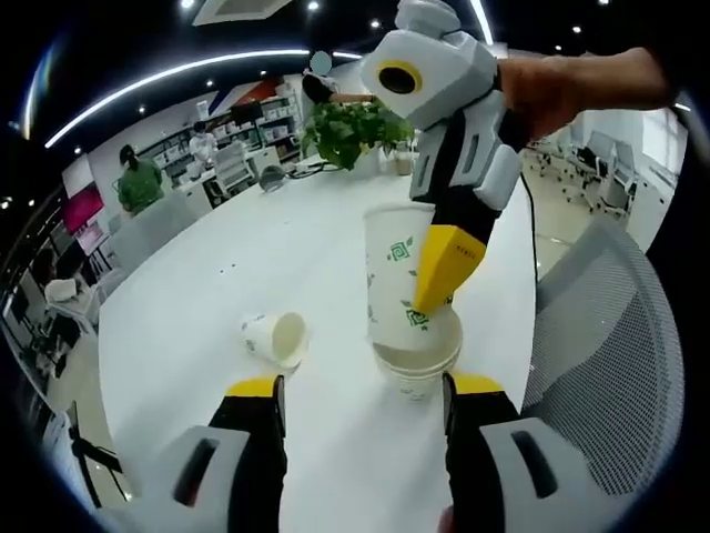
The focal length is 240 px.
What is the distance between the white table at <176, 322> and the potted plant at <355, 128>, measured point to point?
Approx. 73.8 cm.
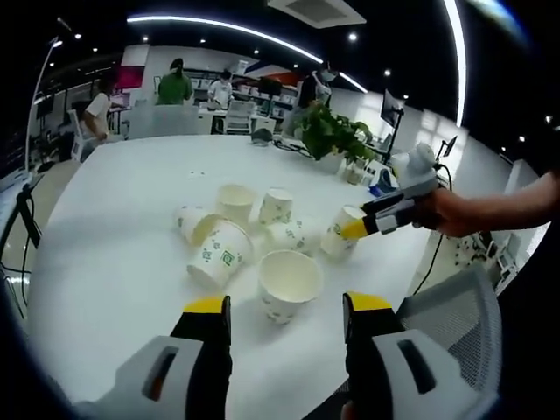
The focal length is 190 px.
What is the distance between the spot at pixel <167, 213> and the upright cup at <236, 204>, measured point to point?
Approx. 18.4 cm.
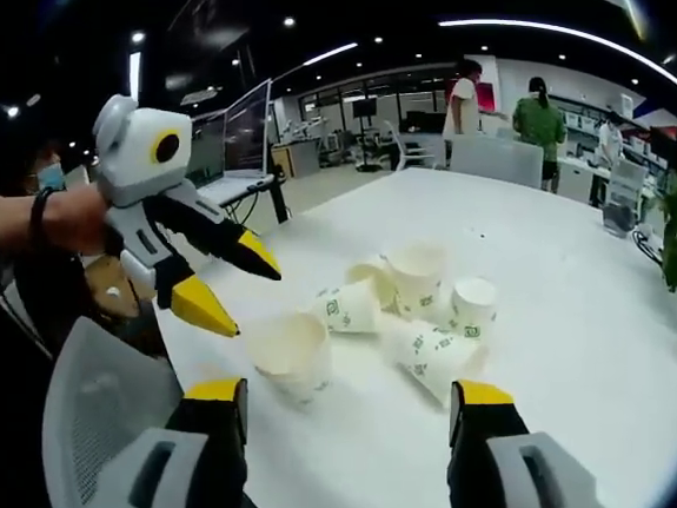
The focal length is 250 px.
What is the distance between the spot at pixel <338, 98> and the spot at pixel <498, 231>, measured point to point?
Approx. 562.2 cm.
